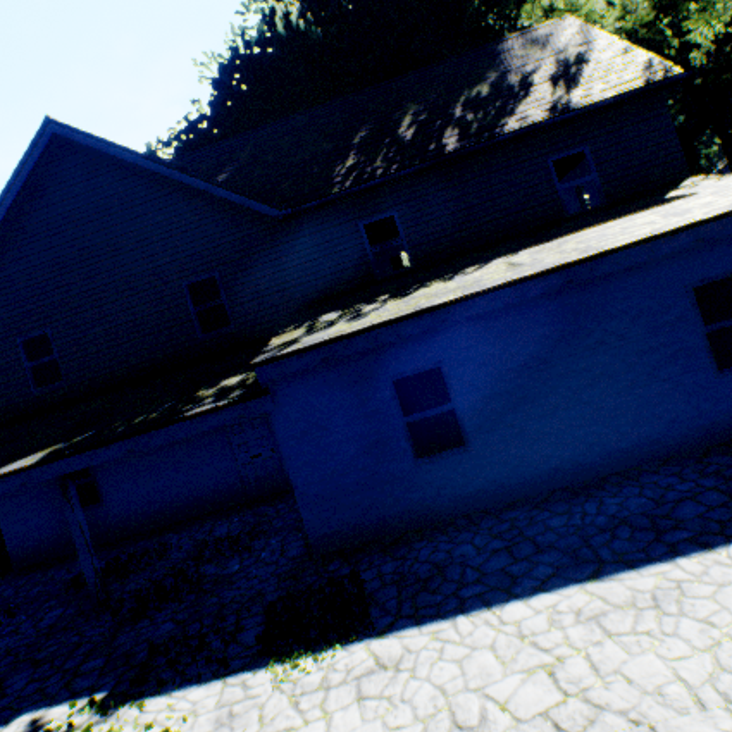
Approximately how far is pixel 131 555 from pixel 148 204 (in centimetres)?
883

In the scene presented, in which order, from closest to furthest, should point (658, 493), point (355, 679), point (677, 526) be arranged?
1. point (355, 679)
2. point (677, 526)
3. point (658, 493)

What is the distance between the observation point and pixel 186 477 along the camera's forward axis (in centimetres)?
1527

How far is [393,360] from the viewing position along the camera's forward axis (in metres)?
9.27

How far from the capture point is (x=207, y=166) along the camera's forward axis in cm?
1787

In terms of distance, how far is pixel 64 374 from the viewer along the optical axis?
1534 centimetres

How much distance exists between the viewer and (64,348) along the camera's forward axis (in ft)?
50.0

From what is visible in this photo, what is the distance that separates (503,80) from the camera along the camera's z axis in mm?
15333

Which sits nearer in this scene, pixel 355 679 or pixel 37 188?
pixel 355 679

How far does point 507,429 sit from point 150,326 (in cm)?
1017

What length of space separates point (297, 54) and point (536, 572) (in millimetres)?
21165

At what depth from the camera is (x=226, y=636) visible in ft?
26.5

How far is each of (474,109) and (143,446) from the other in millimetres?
11908

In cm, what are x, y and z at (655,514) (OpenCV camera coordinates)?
(377, 187, 740)

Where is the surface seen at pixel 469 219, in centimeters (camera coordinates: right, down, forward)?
(262, -379, 1366)

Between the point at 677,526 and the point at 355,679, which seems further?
the point at 677,526

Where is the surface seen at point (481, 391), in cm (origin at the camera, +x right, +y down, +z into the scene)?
(190, 37, 917)

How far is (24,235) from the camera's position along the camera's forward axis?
15.0m

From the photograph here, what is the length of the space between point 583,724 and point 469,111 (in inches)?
554

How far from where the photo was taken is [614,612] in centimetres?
580

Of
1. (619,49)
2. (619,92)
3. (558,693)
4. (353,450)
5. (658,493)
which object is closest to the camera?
(558,693)

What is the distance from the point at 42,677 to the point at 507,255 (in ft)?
34.5

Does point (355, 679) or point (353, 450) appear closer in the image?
point (355, 679)
